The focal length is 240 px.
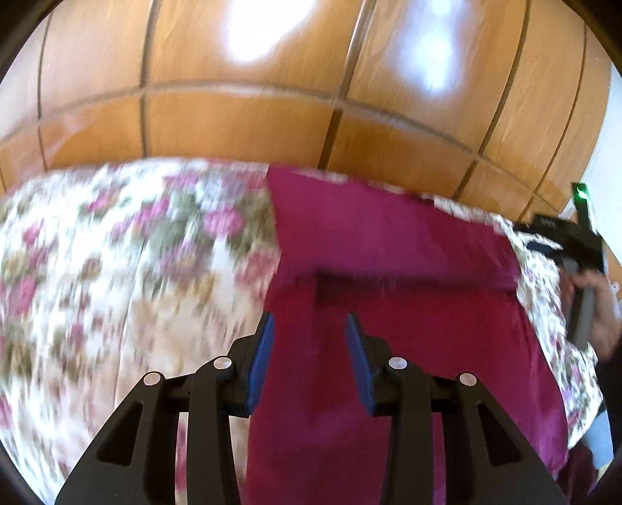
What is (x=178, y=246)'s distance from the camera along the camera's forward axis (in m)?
0.236

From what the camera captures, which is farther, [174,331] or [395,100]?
[395,100]

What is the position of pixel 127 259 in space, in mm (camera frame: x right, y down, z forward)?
(-200, 0, 205)

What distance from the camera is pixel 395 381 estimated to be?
71 mm

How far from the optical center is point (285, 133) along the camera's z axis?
1.388 feet

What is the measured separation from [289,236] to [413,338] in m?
0.169

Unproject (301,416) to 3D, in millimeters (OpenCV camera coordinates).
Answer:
(-7, 115, 149)

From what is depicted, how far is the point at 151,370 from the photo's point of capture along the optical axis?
0.469 feet

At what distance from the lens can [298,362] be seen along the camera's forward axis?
0.177m

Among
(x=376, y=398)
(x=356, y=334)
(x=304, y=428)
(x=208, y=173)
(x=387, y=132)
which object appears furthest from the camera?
(x=387, y=132)

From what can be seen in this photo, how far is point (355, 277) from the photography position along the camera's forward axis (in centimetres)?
24.5

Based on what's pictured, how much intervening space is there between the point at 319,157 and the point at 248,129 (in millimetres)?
158

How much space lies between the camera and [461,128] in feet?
1.390

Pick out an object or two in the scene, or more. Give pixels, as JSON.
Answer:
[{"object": "black casing", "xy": [551, 225]}]

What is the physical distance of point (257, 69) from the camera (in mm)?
321

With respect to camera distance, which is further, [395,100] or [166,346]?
[395,100]

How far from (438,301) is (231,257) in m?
0.237

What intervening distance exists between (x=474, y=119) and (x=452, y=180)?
0.184 metres
